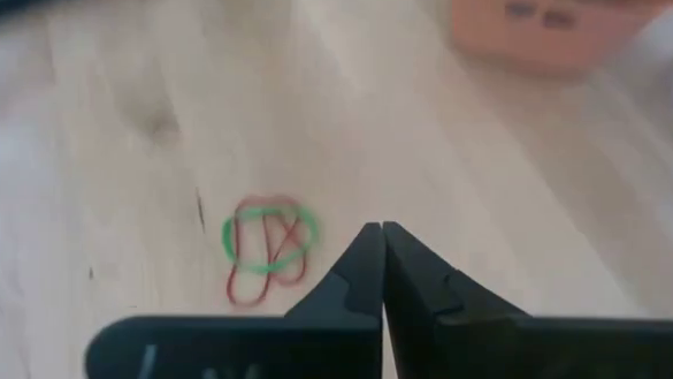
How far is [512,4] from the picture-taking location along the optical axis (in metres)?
0.237

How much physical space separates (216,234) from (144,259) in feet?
0.181

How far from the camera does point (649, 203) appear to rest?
258 millimetres

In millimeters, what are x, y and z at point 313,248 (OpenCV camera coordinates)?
(-16, 41, 265)

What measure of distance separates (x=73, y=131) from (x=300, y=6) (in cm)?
23.0

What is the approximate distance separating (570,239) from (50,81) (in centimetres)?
45.1

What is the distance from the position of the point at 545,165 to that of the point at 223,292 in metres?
0.249

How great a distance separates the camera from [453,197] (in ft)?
0.887

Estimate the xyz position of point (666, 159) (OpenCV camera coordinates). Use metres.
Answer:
(0.240, -0.022, 0.268)

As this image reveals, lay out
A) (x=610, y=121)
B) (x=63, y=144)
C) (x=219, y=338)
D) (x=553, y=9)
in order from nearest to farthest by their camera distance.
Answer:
1. (x=219, y=338)
2. (x=553, y=9)
3. (x=610, y=121)
4. (x=63, y=144)

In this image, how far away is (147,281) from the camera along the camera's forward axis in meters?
0.265

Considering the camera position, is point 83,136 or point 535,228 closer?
point 535,228

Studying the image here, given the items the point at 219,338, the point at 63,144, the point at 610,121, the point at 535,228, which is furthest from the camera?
the point at 63,144

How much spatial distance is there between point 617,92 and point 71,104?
1.500 ft

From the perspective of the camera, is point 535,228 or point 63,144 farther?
point 63,144

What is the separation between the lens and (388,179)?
27.9 cm

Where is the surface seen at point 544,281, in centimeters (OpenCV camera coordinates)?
(13.7, 6.1, 24.5)

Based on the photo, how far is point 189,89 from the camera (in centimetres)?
32.3

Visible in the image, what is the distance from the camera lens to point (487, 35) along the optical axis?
27.1 centimetres

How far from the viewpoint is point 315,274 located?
0.258 metres

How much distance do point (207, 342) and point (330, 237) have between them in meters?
0.233

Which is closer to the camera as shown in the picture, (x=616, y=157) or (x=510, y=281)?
(x=510, y=281)

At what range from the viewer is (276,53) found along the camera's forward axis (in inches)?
12.98
